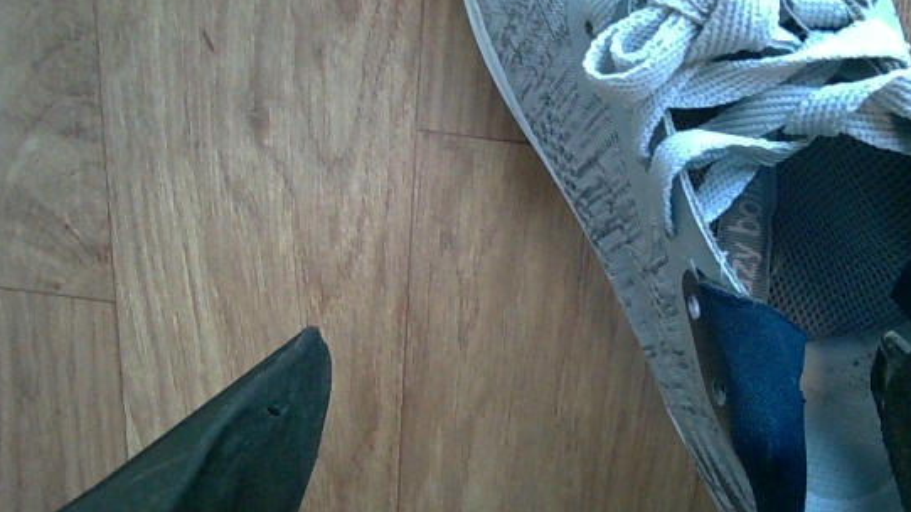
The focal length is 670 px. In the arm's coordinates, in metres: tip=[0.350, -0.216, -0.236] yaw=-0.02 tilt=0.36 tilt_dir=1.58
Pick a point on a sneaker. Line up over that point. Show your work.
Sneaker: pixel (681, 9)
Spot straight below the gripper: (564, 219)
Offset right in the image ≈ 0.013 m
Offset up in the image ≈ 0.051 m
Image right, in the arm's axes = (cos(yaw), sin(yaw)) = (cos(-0.02), sin(-0.02)) = (1.000, -0.020)
Image up, in the arm's axes = (-sin(yaw), cos(yaw)) = (0.020, 1.000)
Move = offset right × image right + offset up × image up = 0.013 × (1.000, -0.020) + 0.051 × (0.020, 1.000) = (0.014, 0.051) m
Target = tip + move = (0.350, -0.216) + (0.014, 0.051) = (0.364, -0.165) m
Distance to move = √(0.014² + 0.051²) = 0.053 m
Lined up already (within 0.02 m)? 0.053 ≥ 0.02, so no
